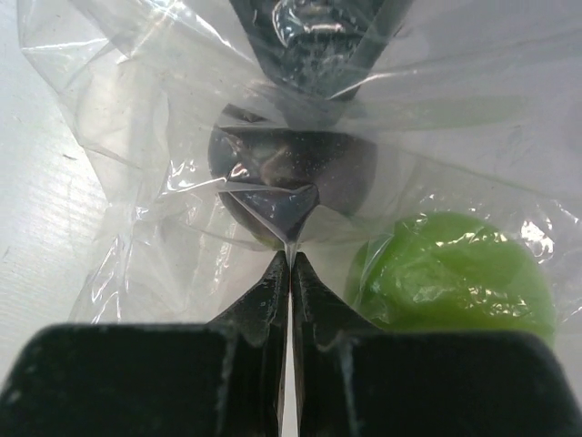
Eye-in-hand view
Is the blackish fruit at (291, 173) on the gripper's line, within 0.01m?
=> no
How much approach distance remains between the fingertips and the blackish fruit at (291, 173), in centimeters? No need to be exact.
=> That'd be 3cm.
